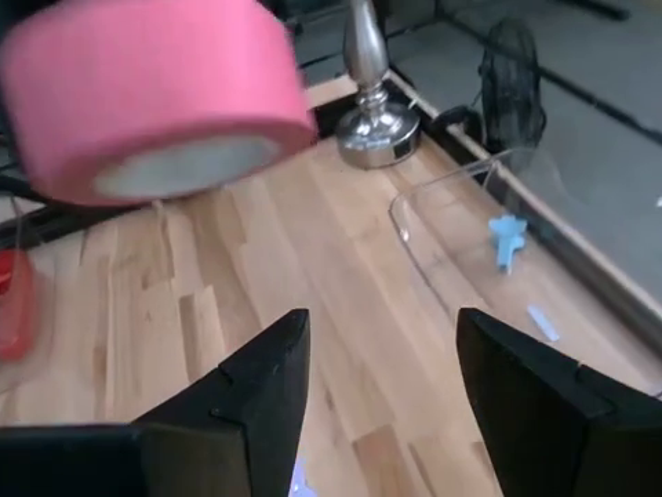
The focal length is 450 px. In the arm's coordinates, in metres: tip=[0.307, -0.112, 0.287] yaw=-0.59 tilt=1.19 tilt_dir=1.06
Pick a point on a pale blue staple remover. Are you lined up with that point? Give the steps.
Pale blue staple remover: pixel (505, 235)
Where the gripper would land if lowered straight down: below the image
Gap right in the image ≈ 0.106 m
Gap up in the image ≈ 0.278 m
Image right, in the arm's axes = (cos(yaw), sin(yaw)) = (cos(-0.59), sin(-0.59)) = (0.831, -0.556)
Image up, in the arm's axes = (-sin(yaw), cos(yaw)) = (0.556, 0.831)
Move = gap right * image right + gap up * image up = 0.106 * (0.831, -0.556) + 0.278 * (0.556, 0.831) = (0.243, 0.172) m
New position = tip + move = (0.307, -0.112) + (0.243, 0.172) = (0.550, 0.060) m
Distance to move = sqrt(0.243^2 + 0.172^2) = 0.298 m
Lined up (within 0.02 m)? 0.298 >= 0.02, so no
